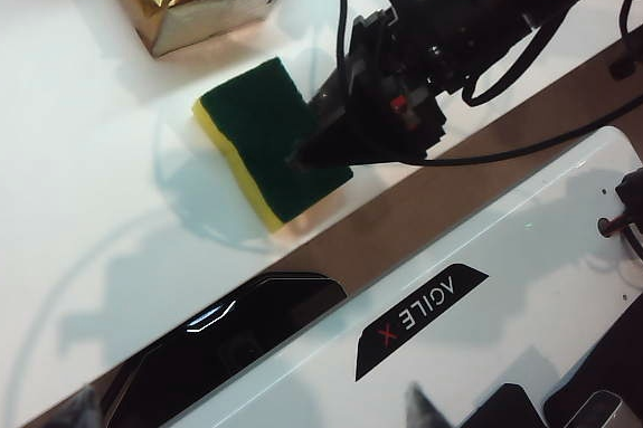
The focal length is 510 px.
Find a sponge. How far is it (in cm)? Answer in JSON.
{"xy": [255, 115], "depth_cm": 34.6}
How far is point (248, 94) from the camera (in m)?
0.347
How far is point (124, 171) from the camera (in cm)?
33.2
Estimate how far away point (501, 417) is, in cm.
39.3
